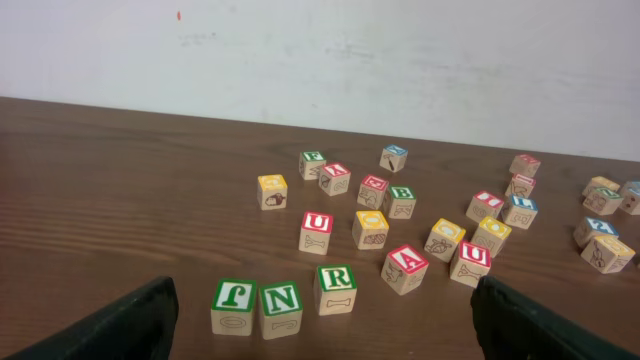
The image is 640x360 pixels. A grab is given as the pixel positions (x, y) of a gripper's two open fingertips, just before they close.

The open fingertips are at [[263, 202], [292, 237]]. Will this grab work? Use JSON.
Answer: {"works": false, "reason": "finger_hits_object"}

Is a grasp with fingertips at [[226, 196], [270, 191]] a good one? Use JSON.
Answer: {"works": false, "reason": "finger_hits_object"}

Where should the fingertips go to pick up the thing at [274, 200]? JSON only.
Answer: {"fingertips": [[249, 200], [292, 196]]}

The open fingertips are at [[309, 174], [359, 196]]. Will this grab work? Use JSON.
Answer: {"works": false, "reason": "blocked"}

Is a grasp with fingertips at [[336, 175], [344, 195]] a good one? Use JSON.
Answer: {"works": true}

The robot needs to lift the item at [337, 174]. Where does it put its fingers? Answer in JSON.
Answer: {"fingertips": [[305, 188], [358, 181]]}

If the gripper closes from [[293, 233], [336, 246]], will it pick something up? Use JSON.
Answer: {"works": true}

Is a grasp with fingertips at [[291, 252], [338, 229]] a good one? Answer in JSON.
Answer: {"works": true}

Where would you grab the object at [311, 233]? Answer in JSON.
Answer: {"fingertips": [[291, 234], [338, 242]]}

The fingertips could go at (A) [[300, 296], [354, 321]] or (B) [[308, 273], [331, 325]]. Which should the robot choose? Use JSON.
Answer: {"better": "B", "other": "slips"}

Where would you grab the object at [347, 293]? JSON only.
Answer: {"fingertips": [[302, 297], [360, 293]]}

